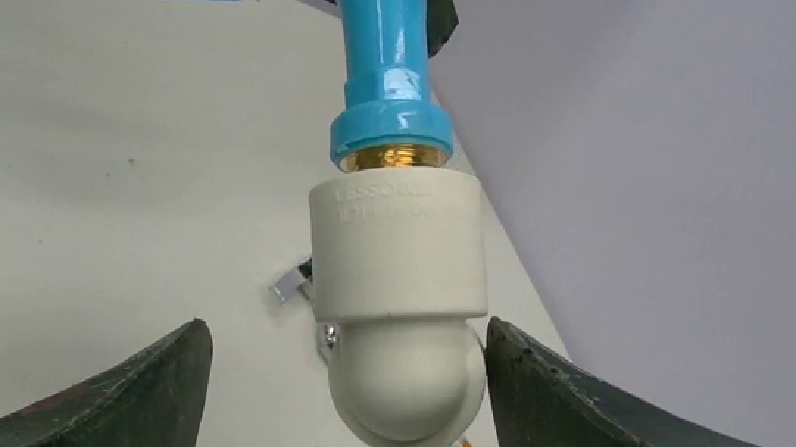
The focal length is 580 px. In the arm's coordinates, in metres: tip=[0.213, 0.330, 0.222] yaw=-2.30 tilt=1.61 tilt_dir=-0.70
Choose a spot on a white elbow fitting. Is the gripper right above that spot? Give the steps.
White elbow fitting: at (398, 246)
Where the gripper would land: (348, 335)
Gap right in the picture ≈ -0.019 m (measured parallel to the ground, though from here the point appears right of the landing spot)
Gap up in the picture ≈ -0.010 m (measured parallel to the ground, though from here the point appears above the landing spot)
Picture right, in the arm's axes = (cos(yaw), sin(yaw)) = (cos(-2.30), sin(-2.30)) = (-0.666, -0.746)
Picture up, in the arm's axes = (-sin(yaw), cos(yaw)) = (0.746, -0.666)
Move = gap right × picture right + gap up × picture up = -0.019 × (-0.666, -0.746) + (-0.010) × (0.746, -0.666) = (0.005, 0.021) m
Target = tip + move = (0.213, 0.330) + (0.005, 0.021) = (0.218, 0.351) m
Length of the move = √(0.005² + 0.021²) = 0.022 m
Lined up (within 0.02 m)? 0.022 ≥ 0.02, so no
